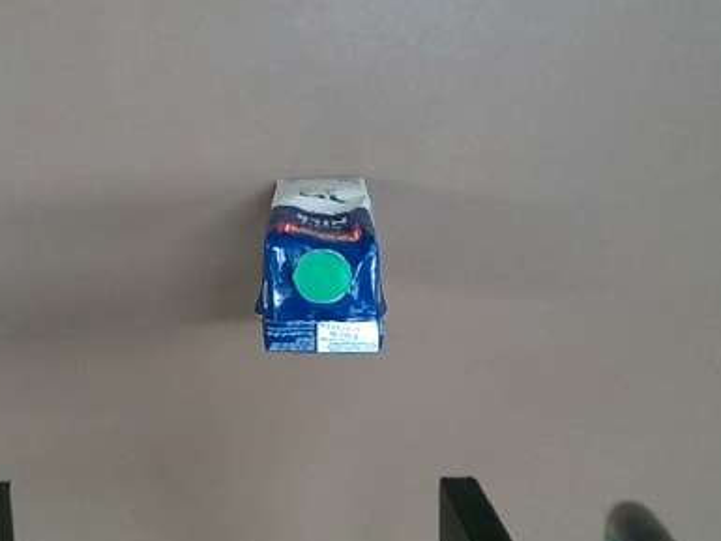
A string stretched from the spot at x=165, y=145 to the spot at x=446, y=182 would measure 24 centimetres.
Looking through the camera, the spot at x=165, y=145 is about 61 centimetres away.
Seen from the camera, the spot at x=446, y=182 lies at a depth of 64 centimetres.
